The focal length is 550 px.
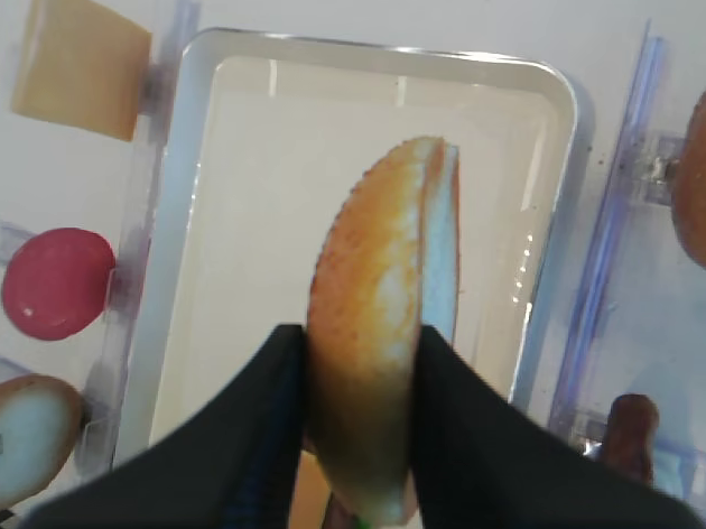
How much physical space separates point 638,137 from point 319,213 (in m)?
0.185

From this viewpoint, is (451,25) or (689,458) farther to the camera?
(451,25)

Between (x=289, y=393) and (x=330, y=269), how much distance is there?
0.027m

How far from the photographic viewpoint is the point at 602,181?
0.286 meters

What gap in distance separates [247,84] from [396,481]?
12.61 inches

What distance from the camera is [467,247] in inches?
12.36

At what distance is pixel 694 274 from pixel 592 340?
0.058 metres

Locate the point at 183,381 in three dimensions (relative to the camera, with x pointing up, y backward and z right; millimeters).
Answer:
(-85, -404, -124)

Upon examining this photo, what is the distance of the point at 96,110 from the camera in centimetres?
36.7

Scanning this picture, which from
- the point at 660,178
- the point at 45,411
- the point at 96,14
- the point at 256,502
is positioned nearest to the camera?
the point at 256,502

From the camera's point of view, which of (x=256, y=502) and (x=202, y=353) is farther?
(x=202, y=353)

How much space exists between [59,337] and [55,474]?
0.375 ft

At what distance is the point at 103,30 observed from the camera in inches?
14.07

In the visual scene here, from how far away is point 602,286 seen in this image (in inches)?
11.38

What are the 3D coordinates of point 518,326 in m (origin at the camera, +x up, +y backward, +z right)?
(-0.034, -0.302, 0.091)

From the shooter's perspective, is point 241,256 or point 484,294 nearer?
point 484,294

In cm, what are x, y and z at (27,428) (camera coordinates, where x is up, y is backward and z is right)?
(-11.4, -39.0, -22.7)

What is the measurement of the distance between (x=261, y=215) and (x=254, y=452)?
0.308m

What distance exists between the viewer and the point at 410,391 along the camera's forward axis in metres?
0.105

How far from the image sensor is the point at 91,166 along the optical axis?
0.430 meters

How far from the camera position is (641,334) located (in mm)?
282

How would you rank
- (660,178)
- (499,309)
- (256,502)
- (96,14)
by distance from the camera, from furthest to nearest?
(96,14) → (499,309) → (660,178) → (256,502)

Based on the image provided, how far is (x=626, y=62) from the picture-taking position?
0.921ft
